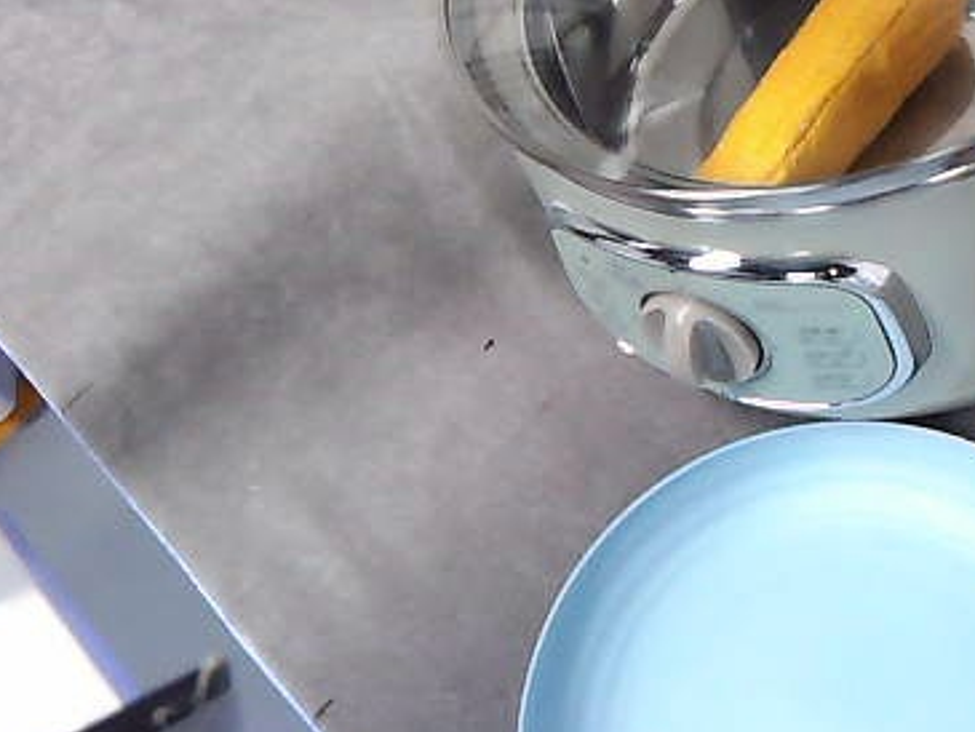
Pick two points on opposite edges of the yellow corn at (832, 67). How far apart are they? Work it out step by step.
Actual size ≈ 4.3 cm
Edge pixels: (795, 34), (891, 119)
Size in pixels = √((891 − 795)² + (119 − 34)²) = 128 px
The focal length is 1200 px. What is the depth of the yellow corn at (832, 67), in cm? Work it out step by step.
Distance = focal length × actual size ÷ size in pixels = 1200 × 4.3 ÷ 128 = 40.3 cm
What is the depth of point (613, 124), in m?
0.432
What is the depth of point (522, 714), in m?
0.396
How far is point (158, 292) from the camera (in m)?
0.576
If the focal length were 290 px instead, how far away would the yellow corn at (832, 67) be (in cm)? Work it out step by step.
Distance = focal length × actual size ÷ size in pixels = 290 × 4.3 ÷ 128 = 9.7 cm
